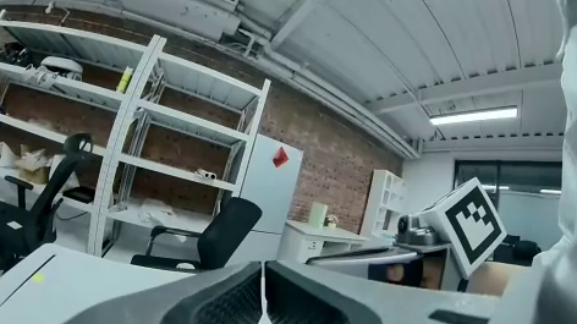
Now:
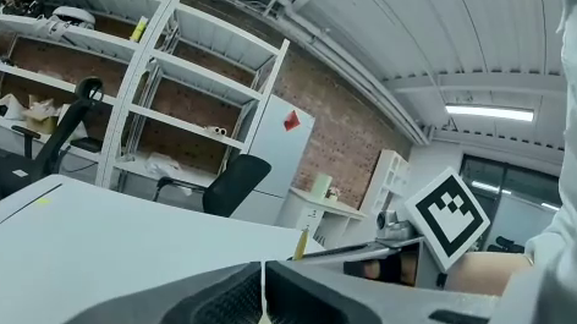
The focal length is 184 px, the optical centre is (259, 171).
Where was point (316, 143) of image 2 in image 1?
[307, 173]
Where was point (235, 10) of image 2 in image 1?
[217, 53]
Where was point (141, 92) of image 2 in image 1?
[131, 139]
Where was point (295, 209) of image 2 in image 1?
[294, 243]
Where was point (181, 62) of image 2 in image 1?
[168, 111]
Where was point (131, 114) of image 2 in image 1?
[121, 164]
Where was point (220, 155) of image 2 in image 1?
[213, 196]
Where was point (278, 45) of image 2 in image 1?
[259, 86]
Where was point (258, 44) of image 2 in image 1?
[241, 87]
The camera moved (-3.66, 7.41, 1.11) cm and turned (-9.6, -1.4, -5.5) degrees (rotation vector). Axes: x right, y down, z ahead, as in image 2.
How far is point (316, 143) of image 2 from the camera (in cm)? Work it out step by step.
Match in image 1: (307, 173)
Lens distortion: small
With the camera's turn undone = (307, 173) rotated by (9.6, 1.4, 5.5) degrees = (313, 147)
Disparity in y = 147 − 143 = 4 px, too small to triangulate
Estimated depth ≈ 256.5 cm
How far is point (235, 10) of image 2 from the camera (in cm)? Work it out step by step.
Match in image 1: (217, 53)
Lens distortion: too large to triangulate
Estimated depth ≈ 177.2 cm
